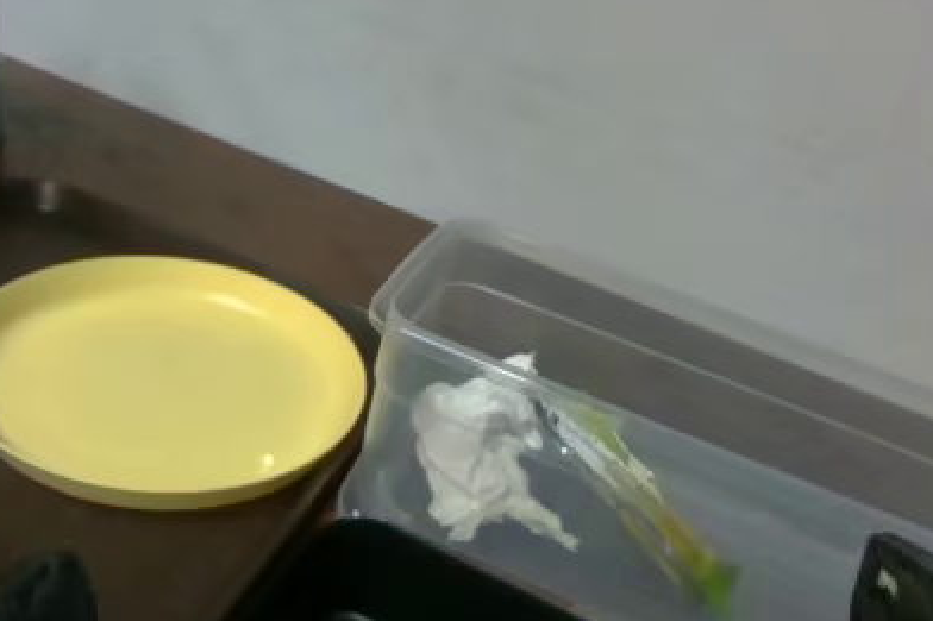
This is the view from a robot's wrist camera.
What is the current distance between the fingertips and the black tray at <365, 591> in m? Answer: 0.207 m
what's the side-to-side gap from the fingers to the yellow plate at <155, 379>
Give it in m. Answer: Left: 0.147 m
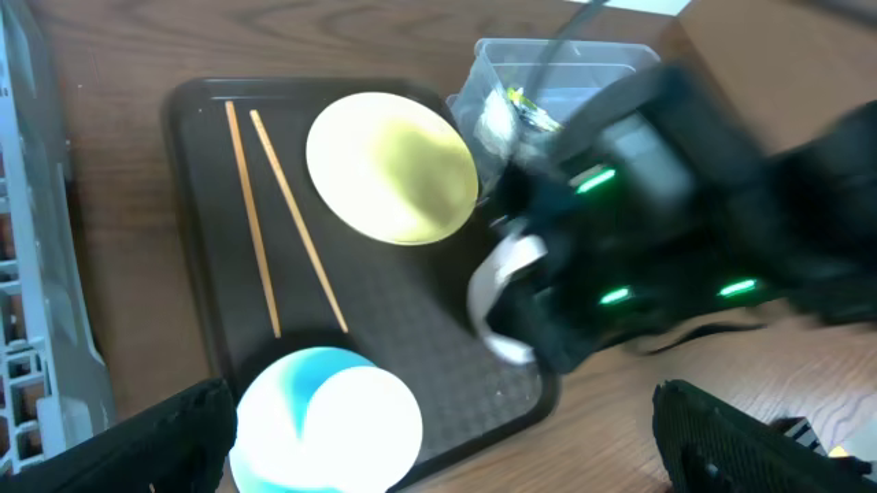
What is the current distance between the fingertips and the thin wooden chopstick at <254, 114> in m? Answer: 0.426 m
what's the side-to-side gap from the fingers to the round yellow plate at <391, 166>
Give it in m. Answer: Left: 0.055 m
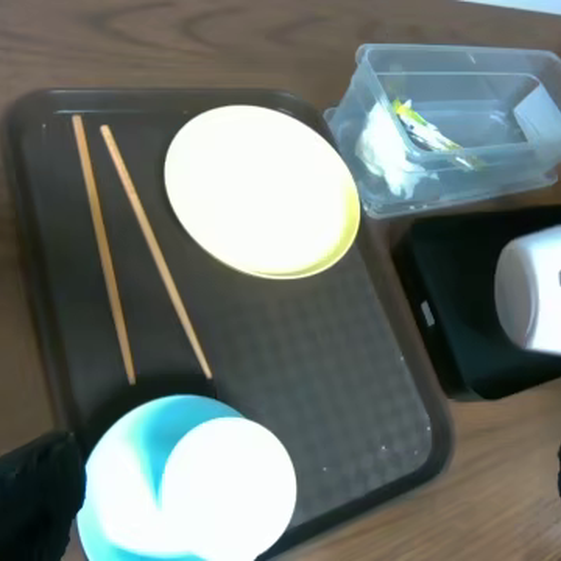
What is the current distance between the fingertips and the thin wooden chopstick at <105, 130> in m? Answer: 0.426 m
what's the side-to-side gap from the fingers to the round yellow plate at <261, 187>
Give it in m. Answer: Left: 0.055 m
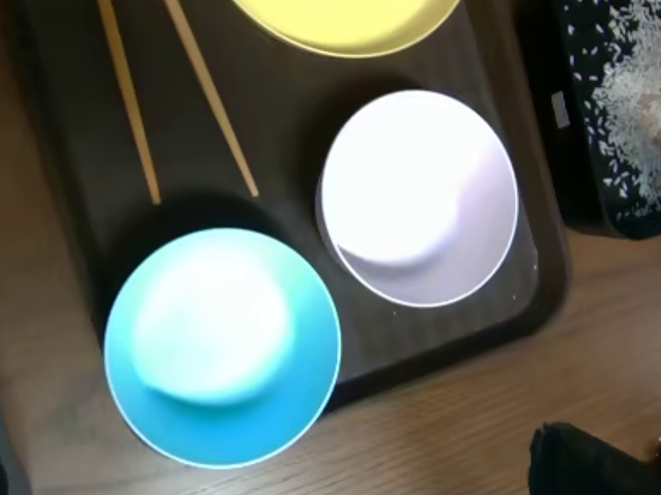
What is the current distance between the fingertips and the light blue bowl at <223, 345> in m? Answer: 0.229 m
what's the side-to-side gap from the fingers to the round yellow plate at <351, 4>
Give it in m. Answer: Right: 0.058 m
